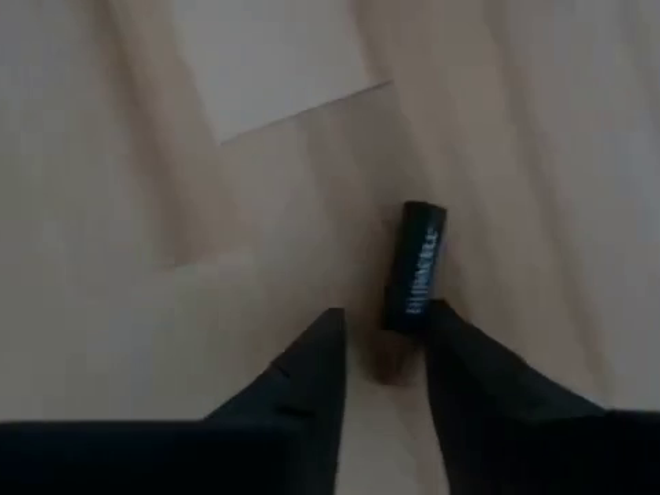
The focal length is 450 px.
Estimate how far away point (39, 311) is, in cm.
9.6
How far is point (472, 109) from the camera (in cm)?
8.5
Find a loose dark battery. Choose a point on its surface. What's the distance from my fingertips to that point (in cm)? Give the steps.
Where the fingertips would meet: pixel (375, 325), depth ≈ 10.9 cm
Loose dark battery: pixel (418, 261), depth ≈ 8.6 cm
Ahead = object depth - fingertip depth = 8.6 - 10.9 = -2.3 cm
Right of the fingertips ≈ 0.6 cm
Down from the fingertips ≈ -1.6 cm
Total distance = sqrt(ahead^2 + right^2 + down^2) = sqrt((-2.3)^2 + 0.6^2 + (-1.6)^2) = 2.9 cm
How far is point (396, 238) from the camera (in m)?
0.089
